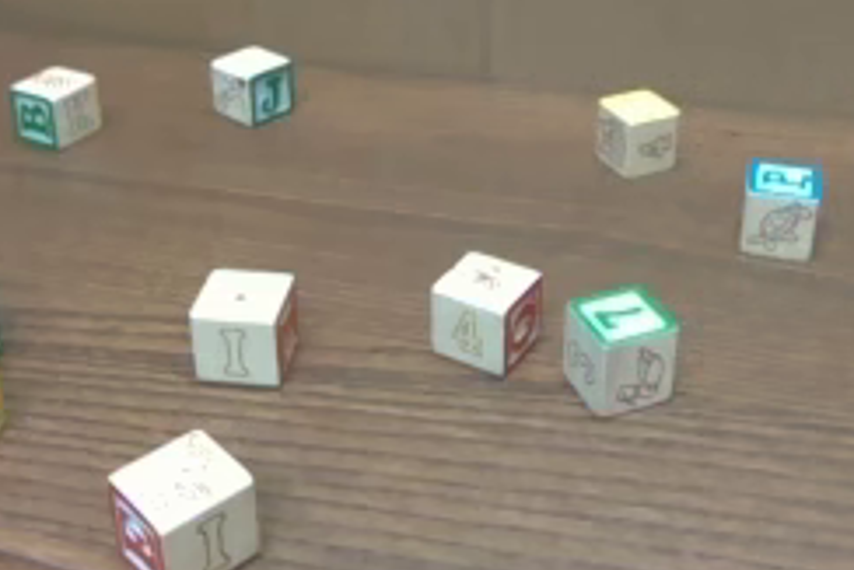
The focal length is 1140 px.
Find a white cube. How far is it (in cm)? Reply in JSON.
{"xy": [187, 515], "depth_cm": 30.7}
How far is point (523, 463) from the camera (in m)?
0.366
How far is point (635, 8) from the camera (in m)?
0.609
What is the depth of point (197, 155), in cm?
56.2
